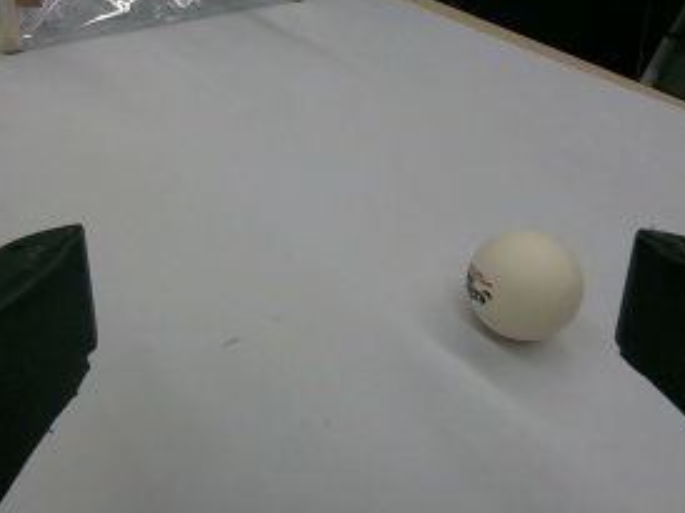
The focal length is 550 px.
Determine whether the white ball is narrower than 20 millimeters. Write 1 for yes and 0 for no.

0

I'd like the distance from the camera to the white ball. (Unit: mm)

183 millimeters.

